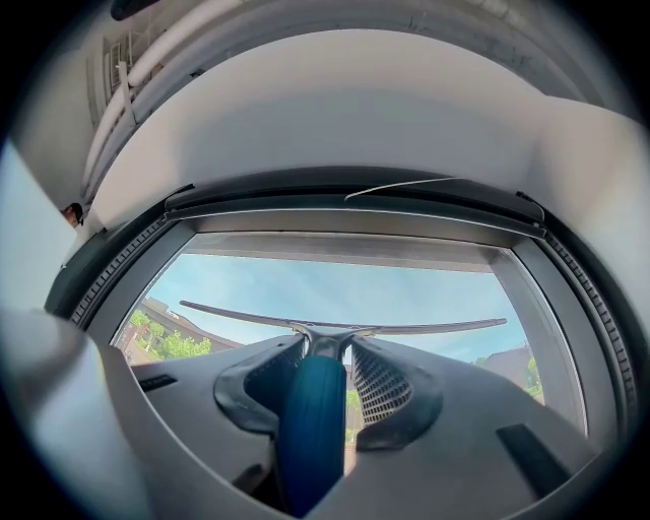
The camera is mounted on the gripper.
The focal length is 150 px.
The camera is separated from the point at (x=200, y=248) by 12 inches.
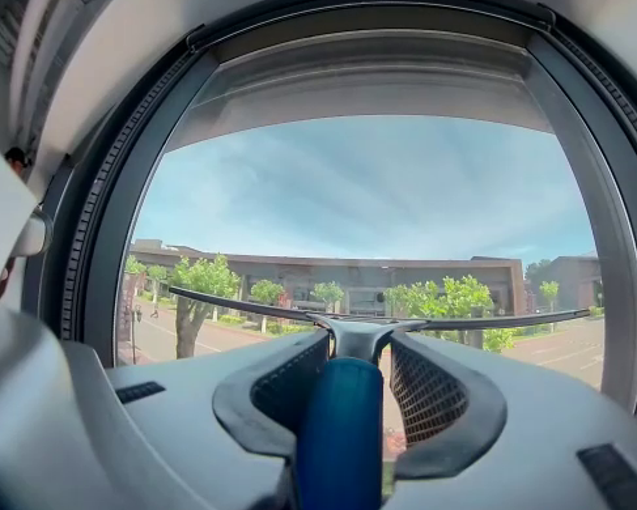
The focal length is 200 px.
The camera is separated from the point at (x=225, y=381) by 2 inches.
